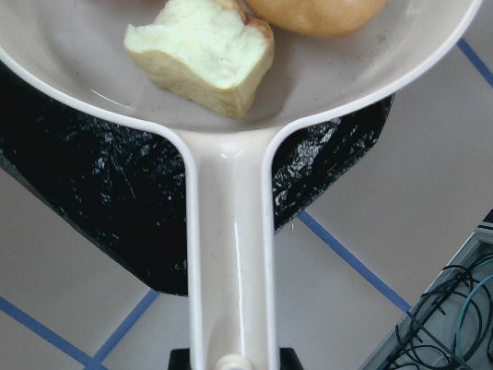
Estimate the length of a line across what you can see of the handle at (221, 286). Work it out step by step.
Actual size ≈ 2.9 cm
Edges: (188, 287), (272, 285)
Size in the image = √((272 - 188)² + (287 - 285)²) = 84 px
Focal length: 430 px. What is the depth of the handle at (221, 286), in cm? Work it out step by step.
Distance from the camera = focal length × actual size / size in the image = 430 × 2.9 / 84 = 14.8 cm
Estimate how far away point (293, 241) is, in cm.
43.8
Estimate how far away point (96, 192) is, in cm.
26.4
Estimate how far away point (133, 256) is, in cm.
27.3
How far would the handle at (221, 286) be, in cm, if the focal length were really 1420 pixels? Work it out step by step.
Distance from the camera = focal length × actual size / size in the image = 1420 × 2.9 / 84 = 49.0 cm
